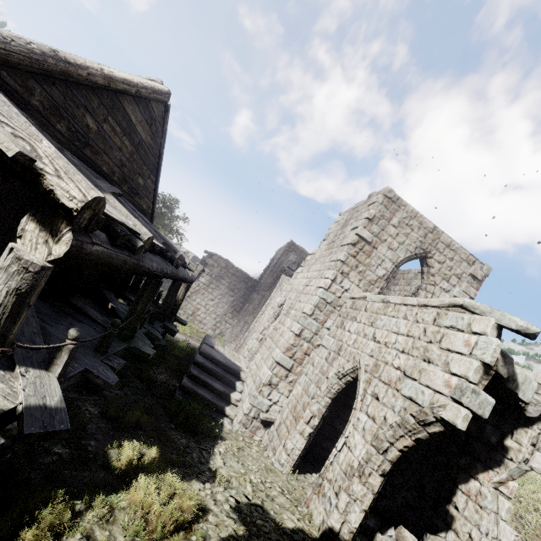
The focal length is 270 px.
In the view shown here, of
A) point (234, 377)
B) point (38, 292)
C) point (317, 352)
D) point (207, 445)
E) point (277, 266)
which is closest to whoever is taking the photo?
point (38, 292)

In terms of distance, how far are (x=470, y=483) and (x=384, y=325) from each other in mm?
4094

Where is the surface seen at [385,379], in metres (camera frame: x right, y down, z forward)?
(2.69, 2.57, 6.36)

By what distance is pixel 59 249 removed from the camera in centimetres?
297

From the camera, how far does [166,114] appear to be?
7.77 m

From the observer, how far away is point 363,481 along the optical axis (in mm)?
5258

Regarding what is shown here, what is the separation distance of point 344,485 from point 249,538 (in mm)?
2184

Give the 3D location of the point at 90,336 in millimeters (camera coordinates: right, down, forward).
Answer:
(-4060, 1493, 6086)

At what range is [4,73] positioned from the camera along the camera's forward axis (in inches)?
154

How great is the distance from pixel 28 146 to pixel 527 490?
59.6 ft

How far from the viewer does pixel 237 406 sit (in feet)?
34.8

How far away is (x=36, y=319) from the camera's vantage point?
16.7 ft

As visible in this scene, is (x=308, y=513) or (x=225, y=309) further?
(x=225, y=309)

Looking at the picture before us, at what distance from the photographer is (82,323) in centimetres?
648

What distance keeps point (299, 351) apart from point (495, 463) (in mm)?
5833

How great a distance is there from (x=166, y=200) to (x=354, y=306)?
90.7ft

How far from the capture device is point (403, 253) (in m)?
11.1

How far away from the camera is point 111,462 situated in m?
4.50

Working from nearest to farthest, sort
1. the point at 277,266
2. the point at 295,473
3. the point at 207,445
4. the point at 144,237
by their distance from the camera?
the point at 144,237, the point at 207,445, the point at 295,473, the point at 277,266

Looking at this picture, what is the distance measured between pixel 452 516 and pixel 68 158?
1140 cm

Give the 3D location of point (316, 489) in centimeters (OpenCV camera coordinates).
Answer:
(103, 490, 607)

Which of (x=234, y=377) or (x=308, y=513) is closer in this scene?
(x=308, y=513)

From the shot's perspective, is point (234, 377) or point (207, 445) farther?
point (234, 377)
